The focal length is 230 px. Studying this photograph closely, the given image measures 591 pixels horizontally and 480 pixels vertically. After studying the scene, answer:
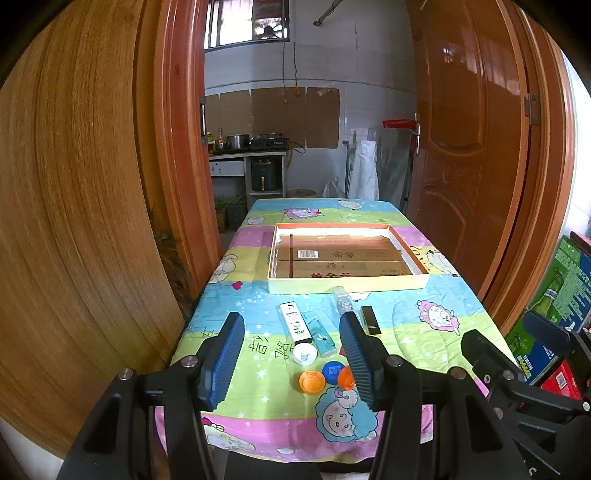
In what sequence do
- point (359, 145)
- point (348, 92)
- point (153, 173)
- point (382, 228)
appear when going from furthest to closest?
point (348, 92) > point (359, 145) > point (382, 228) > point (153, 173)

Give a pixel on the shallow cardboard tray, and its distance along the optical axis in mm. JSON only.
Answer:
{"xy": [347, 284], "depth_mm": 377}

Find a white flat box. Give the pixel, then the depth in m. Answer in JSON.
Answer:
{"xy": [294, 321], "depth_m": 0.323}

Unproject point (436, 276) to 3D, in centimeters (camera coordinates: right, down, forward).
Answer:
(31.2, 3.9, 42.2)

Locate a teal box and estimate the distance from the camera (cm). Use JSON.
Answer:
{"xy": [322, 332], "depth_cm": 30.3}

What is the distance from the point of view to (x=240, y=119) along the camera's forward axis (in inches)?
78.27

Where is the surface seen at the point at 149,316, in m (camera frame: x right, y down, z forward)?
(-0.190, 0.077, 0.249)

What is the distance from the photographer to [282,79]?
5.802 ft

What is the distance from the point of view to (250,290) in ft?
1.29

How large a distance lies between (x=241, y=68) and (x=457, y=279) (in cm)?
256.2

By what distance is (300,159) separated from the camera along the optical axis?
216.4 centimetres

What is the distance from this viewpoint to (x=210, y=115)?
1958 millimetres

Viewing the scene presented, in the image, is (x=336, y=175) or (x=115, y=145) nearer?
(x=115, y=145)

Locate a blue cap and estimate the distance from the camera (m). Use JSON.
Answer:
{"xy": [332, 369], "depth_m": 0.248}

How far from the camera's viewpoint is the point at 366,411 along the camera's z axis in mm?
206

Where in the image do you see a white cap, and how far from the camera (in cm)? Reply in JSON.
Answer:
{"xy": [305, 353], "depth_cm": 27.3}

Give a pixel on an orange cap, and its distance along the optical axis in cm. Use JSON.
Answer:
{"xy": [312, 382], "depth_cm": 23.8}

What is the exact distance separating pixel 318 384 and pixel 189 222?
1.064 ft

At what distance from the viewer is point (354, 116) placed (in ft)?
6.41

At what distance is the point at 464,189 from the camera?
2.190ft

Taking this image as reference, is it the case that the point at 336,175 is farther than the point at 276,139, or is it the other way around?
the point at 336,175

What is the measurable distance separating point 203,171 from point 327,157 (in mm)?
2069

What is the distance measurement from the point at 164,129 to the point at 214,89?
91.53 inches
